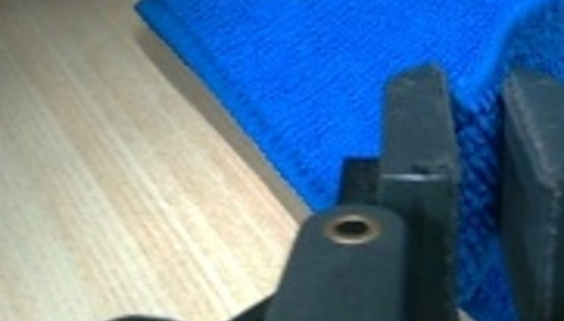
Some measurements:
For this image, determine the depth of point (515, 45). Answer in cm. Just the number.
=> 10.6
How far is point (559, 229) located from point (478, 160)? Answer in cm. Just the number.
=> 2.4
Estimate the true distance between point (553, 247) and point (515, 45). Answer in cm. Just the number.
=> 4.7
How far does the camera sit from point (347, 135)? Answer in cm. Just the number.
=> 14.5
What's the depth of point (540, 210) in this frame? Answer in cm. Just the number.
=> 7.1
